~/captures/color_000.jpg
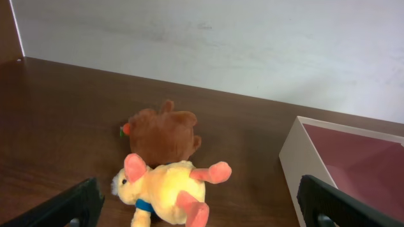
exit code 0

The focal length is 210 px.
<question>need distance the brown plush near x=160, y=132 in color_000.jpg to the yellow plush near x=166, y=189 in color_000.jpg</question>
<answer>9.3 centimetres</answer>
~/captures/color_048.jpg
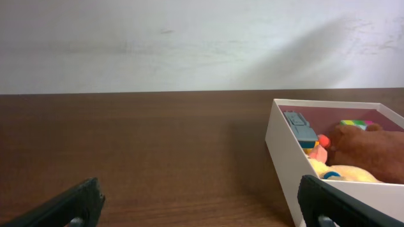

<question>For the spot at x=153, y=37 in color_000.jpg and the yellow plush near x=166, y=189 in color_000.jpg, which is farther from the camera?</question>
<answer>The spot at x=153, y=37 in color_000.jpg</answer>
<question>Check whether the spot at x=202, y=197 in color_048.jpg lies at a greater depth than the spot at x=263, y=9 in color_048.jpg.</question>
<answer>No</answer>
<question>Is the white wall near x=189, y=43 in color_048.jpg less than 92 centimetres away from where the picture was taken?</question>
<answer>Yes</answer>
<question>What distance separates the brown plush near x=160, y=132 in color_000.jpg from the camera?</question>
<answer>29.2 centimetres</answer>
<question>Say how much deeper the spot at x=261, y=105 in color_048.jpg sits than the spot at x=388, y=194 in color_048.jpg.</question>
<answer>34.8 centimetres</answer>
